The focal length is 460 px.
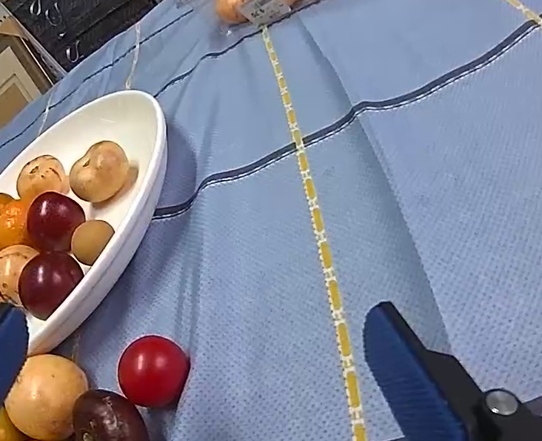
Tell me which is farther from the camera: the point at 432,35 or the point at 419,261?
the point at 432,35

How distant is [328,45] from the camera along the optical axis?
0.965 feet

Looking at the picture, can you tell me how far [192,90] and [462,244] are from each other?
26.1cm

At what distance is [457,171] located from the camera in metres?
0.184

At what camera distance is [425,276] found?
16.6 centimetres

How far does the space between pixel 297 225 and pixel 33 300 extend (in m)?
0.146

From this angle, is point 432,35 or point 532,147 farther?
point 432,35

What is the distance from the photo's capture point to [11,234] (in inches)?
11.14

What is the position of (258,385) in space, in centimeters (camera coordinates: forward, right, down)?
(17.4, -0.3, 6.6)

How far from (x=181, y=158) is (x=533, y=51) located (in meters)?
0.231

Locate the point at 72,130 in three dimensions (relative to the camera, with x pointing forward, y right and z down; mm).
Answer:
(374, -176, -80)

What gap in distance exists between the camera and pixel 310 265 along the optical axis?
19.7 cm

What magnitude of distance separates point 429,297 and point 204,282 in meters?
0.110

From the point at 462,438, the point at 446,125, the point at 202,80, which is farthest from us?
the point at 202,80

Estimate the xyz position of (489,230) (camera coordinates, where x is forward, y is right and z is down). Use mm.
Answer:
(162, 85, 5)

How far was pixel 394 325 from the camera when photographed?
0.106 metres

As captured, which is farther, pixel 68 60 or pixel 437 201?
pixel 68 60

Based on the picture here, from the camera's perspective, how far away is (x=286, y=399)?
164 mm

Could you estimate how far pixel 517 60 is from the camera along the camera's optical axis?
0.197 m

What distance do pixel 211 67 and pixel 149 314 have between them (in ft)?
0.741

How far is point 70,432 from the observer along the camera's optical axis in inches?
7.46

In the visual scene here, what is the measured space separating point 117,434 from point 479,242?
157 mm

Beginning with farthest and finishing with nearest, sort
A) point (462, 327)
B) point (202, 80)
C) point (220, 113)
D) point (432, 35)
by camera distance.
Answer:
1. point (202, 80)
2. point (220, 113)
3. point (432, 35)
4. point (462, 327)
